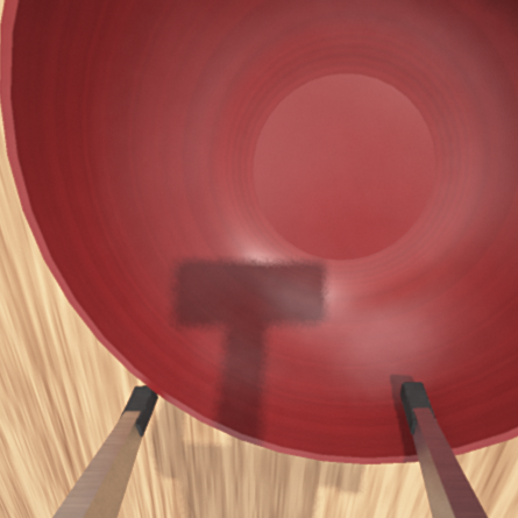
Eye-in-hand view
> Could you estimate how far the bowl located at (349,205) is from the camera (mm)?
About 139 millimetres
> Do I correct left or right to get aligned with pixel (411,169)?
Right
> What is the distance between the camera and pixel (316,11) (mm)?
About 110 millimetres
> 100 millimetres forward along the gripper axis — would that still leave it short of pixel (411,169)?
No
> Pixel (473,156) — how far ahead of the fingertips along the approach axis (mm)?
About 43 millimetres
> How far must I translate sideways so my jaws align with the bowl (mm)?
Right: 27 millimetres
